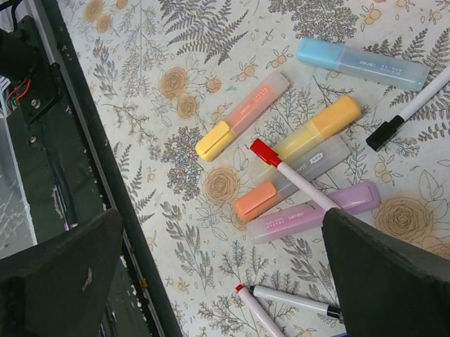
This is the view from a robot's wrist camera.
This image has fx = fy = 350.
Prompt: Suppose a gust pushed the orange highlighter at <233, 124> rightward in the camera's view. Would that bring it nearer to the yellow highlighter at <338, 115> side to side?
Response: yes

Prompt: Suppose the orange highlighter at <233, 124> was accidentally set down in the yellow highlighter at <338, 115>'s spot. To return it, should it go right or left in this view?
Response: left

